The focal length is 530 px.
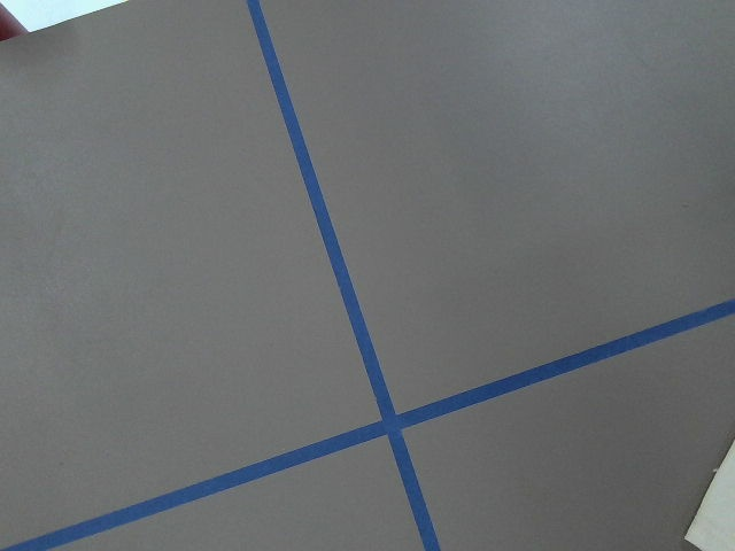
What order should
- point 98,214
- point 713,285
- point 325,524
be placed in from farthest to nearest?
point 98,214 > point 713,285 > point 325,524

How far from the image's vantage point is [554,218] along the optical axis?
15.63 inches

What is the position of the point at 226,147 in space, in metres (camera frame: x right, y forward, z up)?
(-0.111, 0.419, 0.103)

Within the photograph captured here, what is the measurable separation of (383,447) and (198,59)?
0.339m

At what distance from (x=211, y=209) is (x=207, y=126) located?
2.74 inches

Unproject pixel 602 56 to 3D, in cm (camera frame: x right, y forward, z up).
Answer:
(18.6, 42.3, 17.6)

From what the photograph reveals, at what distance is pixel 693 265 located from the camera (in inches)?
15.17

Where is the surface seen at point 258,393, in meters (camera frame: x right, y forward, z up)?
(-0.077, 0.378, -0.081)

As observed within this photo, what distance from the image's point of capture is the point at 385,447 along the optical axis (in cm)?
36.7

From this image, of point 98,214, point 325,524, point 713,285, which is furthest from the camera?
point 98,214

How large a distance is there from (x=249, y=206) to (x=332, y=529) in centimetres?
23.9

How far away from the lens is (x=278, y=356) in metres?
0.383

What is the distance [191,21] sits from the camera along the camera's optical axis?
17.51 inches

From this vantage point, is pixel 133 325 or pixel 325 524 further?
pixel 133 325

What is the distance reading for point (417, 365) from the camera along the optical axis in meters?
0.378

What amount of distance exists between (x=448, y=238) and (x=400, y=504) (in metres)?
0.190

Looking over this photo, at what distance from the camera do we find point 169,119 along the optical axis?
1.399ft

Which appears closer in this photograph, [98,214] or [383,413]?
[383,413]

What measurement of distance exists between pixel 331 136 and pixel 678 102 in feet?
0.887

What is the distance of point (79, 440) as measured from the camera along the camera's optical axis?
376 mm

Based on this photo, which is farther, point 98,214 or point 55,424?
point 98,214

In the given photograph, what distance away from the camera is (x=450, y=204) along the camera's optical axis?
403mm

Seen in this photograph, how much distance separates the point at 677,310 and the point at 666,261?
1.43 inches
